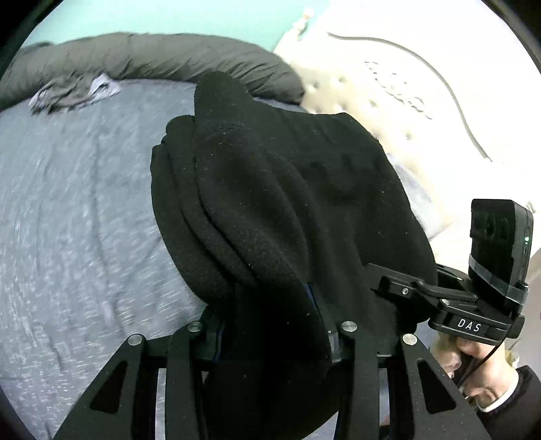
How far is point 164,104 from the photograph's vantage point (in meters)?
0.434

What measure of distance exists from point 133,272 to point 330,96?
88.5 centimetres

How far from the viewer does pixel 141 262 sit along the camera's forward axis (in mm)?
232

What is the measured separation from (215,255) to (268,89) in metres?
0.764

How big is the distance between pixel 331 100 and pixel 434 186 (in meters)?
0.520

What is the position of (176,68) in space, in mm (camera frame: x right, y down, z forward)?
(-286, -493, 441)

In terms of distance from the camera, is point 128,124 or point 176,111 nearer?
point 128,124

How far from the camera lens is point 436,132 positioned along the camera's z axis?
0.466m

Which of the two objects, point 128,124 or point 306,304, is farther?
point 128,124

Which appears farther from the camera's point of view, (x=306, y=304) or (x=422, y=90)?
(x=422, y=90)

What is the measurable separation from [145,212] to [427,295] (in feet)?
1.155

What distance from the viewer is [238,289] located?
0.274ft

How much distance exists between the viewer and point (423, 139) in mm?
503

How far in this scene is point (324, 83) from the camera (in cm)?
70.5

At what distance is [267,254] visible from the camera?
8.2cm

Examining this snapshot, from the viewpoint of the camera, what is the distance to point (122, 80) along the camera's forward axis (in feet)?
1.265

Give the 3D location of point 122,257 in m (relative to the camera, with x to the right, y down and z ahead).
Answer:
(-0.192, 0.035, 0.220)
